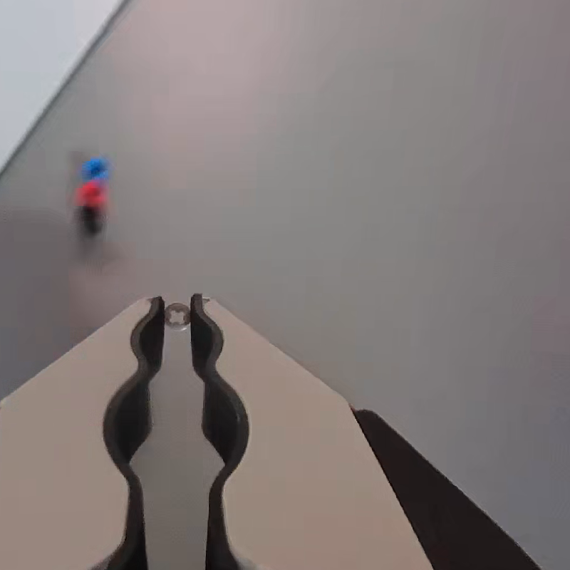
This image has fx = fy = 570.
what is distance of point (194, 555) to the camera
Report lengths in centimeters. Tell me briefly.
Estimated at 15.1cm.

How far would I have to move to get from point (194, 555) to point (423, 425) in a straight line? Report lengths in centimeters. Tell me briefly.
Around 7.9cm.

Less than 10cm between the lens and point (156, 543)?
no

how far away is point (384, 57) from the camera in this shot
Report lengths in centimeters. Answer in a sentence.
I'd estimate 23.3cm.

